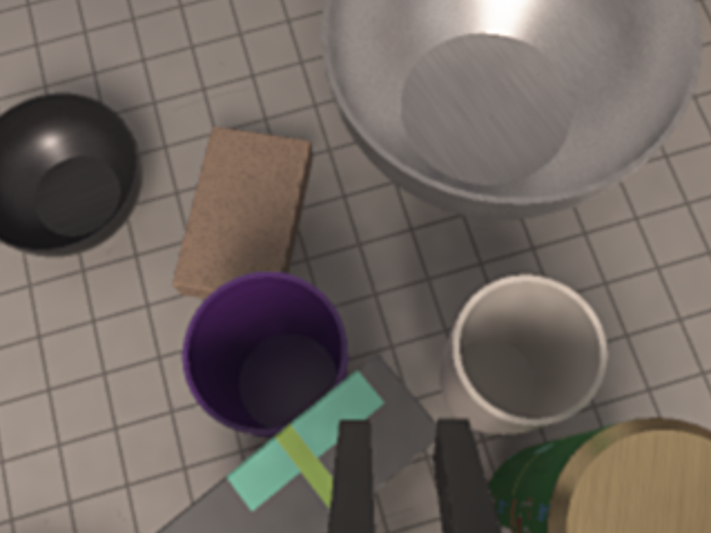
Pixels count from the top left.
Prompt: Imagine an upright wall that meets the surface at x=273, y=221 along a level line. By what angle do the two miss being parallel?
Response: 90 deg

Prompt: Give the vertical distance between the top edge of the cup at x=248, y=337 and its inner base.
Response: 7.1 centimetres

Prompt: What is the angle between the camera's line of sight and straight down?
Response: 19 deg

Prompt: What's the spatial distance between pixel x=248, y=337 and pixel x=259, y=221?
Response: 5.8 centimetres

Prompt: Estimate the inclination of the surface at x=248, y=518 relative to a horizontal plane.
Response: 0 deg

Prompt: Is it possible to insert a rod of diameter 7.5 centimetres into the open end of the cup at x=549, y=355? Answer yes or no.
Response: No

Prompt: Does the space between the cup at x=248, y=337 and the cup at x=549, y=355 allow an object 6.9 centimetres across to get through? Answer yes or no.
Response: No

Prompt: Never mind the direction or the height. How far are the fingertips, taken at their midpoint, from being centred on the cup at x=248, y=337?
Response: 5.9 centimetres

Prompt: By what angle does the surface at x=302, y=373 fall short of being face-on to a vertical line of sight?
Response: 0 deg

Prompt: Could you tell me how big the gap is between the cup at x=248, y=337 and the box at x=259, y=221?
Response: 1.0 centimetres

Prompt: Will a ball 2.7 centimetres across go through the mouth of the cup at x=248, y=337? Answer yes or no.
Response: Yes

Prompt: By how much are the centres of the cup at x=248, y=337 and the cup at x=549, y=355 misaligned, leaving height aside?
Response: 9.4 centimetres

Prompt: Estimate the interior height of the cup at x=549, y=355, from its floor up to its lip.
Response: 7.9 centimetres

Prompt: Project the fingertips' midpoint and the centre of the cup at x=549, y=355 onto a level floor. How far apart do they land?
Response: 6.5 centimetres

